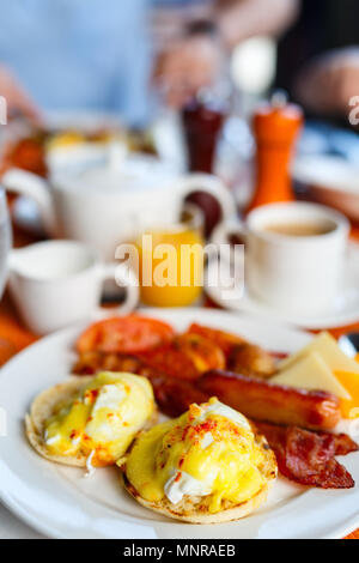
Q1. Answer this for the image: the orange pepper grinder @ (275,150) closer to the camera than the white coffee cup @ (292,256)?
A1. no

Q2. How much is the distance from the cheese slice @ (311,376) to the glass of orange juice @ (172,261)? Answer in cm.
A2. Around 19.6 centimetres.

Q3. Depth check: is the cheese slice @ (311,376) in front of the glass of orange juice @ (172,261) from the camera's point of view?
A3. yes

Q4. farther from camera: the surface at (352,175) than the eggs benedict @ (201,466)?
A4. yes

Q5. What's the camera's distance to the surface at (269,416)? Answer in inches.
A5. Estimated at 25.0 inches.

